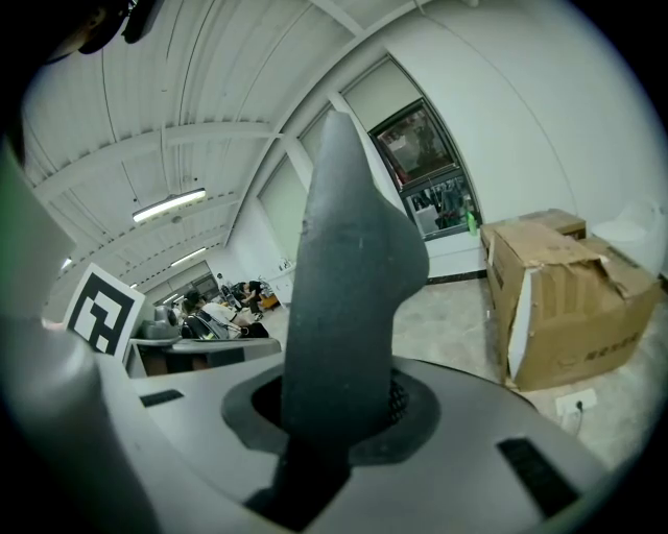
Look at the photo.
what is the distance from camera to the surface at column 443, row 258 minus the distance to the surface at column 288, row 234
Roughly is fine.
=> -1618 mm.
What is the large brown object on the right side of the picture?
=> It is a cardboard box.
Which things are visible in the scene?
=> Visible are a dark grey upright piece, a black-and-white square marker, a cardboard box, a window, ceiling lights, a power outlet and people in the background.
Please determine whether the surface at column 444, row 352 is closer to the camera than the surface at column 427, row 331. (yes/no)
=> Yes.
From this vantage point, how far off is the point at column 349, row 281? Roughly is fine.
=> 60 mm.
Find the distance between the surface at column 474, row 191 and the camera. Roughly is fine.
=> 1113 mm.
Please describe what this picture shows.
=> A fisheye view shows a tall dark grey piece rising from a pale surface, inside a white-walled room with windows, ceiling lights, a brown box and people in the background.
